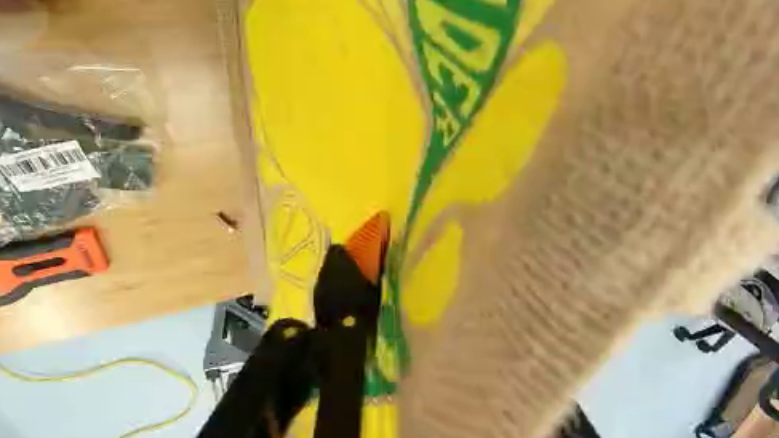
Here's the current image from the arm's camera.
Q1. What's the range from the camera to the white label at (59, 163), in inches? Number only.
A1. 10.5

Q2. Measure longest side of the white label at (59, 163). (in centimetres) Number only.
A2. 5.4

